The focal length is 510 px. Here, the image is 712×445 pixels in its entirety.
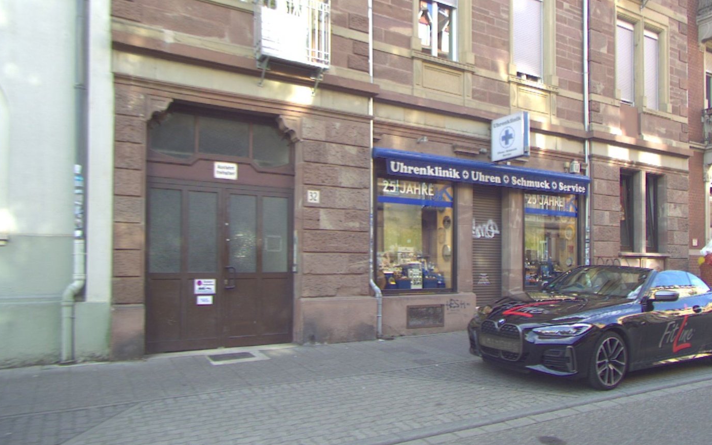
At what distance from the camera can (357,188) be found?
8.59 m

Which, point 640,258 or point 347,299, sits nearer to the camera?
point 347,299

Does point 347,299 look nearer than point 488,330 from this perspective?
No

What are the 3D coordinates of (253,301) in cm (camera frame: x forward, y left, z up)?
(787, 161, -119)

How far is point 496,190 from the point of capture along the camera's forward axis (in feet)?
35.1

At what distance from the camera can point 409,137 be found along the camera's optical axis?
9436 mm

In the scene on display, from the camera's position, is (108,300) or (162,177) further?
(162,177)

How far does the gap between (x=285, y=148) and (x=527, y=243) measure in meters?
6.33

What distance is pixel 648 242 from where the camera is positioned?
1325cm

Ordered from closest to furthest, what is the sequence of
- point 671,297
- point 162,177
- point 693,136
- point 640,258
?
point 671,297 → point 162,177 → point 640,258 → point 693,136

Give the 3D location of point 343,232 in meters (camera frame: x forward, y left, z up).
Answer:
(8.43, 0.21, -0.16)

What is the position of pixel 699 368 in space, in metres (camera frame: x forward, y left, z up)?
(6.55, -4.53, -1.85)

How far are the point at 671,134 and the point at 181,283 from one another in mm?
12919

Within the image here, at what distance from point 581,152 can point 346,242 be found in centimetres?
656

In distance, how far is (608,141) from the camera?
12206mm

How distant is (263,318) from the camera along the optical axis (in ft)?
26.2

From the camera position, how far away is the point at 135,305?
266 inches

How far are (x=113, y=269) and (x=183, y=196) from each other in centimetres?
143

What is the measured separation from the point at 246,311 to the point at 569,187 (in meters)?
7.61

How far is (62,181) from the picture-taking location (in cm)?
663

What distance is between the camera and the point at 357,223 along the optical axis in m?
8.57

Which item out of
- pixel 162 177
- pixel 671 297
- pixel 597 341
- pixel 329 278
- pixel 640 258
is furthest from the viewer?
pixel 640 258

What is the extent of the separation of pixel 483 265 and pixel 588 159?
3.77 m
